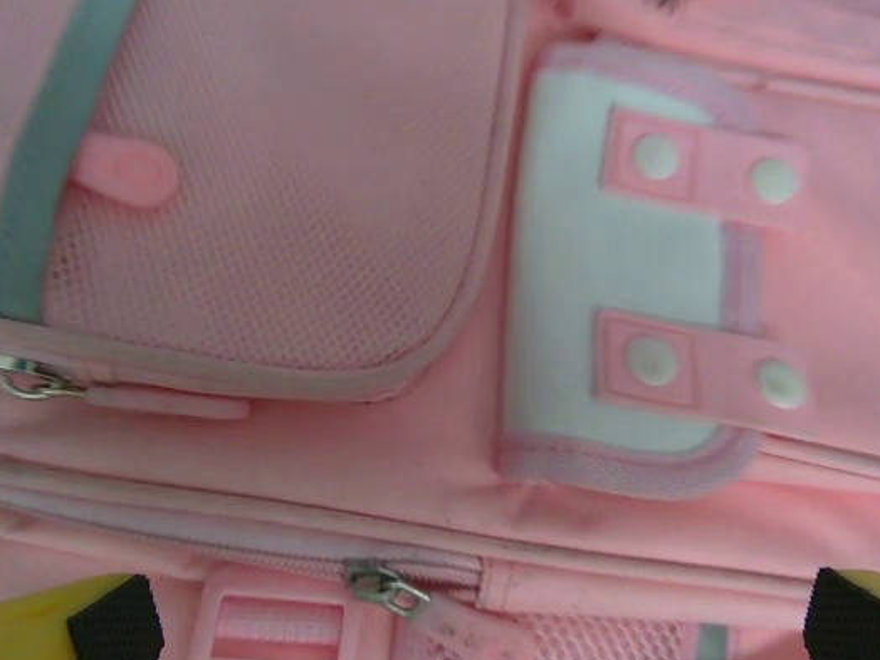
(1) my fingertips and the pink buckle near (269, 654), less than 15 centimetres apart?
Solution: Yes.
